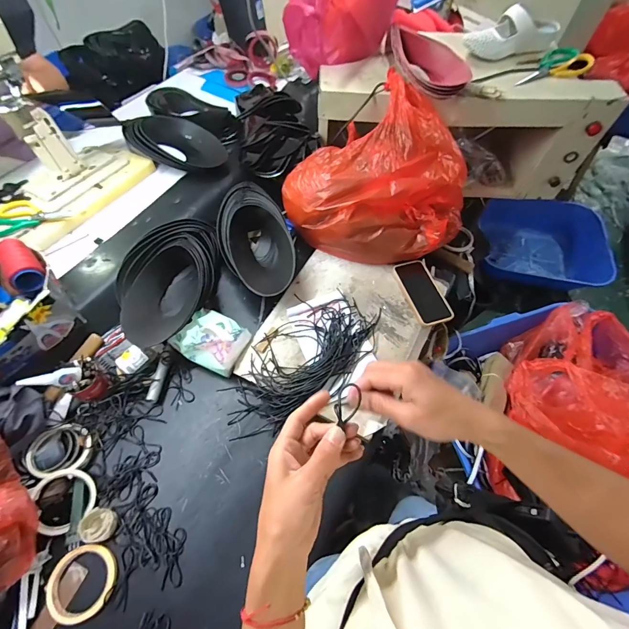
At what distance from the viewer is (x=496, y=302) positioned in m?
1.658

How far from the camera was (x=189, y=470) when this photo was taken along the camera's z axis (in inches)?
23.98

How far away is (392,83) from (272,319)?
0.562 meters

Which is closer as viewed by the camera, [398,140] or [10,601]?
[10,601]

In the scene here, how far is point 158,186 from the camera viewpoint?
86.0 centimetres

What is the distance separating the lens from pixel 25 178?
2.862ft

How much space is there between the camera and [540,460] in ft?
0.966

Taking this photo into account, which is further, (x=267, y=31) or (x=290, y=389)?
(x=267, y=31)

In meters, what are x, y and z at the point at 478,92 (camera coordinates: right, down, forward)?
(0.359, -0.484, 0.755)

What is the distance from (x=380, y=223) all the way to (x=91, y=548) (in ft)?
2.528

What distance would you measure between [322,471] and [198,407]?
0.442m

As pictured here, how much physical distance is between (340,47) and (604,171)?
7.080 feet

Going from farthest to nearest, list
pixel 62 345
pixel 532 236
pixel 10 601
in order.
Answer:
1. pixel 532 236
2. pixel 62 345
3. pixel 10 601

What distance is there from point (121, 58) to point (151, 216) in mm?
779

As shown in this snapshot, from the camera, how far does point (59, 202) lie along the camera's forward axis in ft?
2.613

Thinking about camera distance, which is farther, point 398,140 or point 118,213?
point 118,213

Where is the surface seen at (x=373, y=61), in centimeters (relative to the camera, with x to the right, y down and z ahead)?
(14.1, -60.4, 82.5)

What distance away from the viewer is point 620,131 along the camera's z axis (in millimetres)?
1449

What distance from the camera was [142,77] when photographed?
122.9 cm

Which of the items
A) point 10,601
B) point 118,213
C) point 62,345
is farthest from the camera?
point 118,213

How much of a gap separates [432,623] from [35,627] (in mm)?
597

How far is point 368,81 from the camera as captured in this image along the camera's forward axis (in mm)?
777

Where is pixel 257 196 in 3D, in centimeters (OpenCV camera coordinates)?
(-13.3, -27.7, 81.3)
